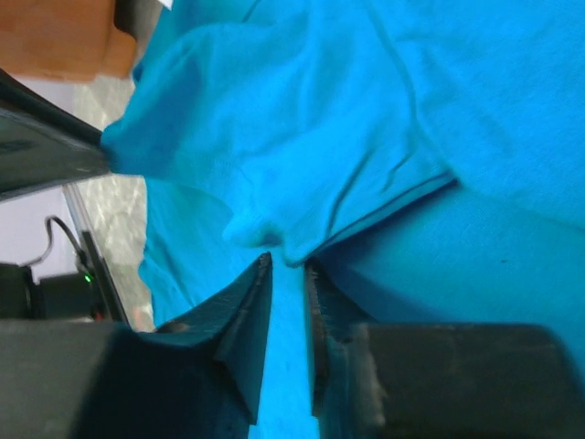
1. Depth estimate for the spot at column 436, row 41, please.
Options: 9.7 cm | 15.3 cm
9.7 cm
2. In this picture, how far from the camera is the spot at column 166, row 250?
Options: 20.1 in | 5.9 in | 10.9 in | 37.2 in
10.9 in
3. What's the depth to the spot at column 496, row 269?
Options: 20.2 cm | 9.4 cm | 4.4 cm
9.4 cm
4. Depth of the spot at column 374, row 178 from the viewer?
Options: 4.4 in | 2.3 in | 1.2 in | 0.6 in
4.4 in
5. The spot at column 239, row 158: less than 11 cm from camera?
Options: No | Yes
No
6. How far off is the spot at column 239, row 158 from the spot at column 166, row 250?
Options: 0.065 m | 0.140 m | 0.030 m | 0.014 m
0.140 m
